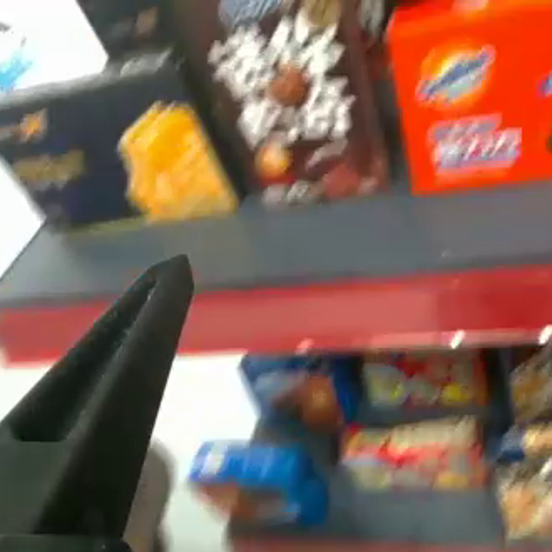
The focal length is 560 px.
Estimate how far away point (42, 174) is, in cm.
38.3
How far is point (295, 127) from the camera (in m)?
0.329
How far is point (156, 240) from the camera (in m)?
0.387
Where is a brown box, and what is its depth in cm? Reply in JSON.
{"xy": [273, 51], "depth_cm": 29.7}
